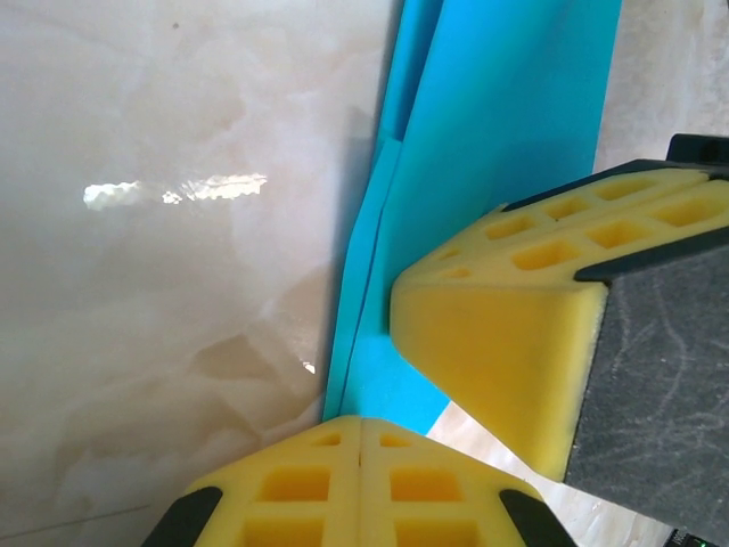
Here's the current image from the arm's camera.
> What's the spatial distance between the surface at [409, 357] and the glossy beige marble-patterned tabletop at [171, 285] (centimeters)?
Looks like 4.7 centimeters.
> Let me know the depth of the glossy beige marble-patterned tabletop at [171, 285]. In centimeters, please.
I'd say 6.5 centimeters.
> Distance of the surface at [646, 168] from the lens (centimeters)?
I'd estimate 9.3 centimeters.
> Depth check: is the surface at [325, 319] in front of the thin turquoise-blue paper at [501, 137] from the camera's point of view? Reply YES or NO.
YES.
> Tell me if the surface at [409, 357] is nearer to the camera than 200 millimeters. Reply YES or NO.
YES.
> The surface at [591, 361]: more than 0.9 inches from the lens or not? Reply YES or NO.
YES.
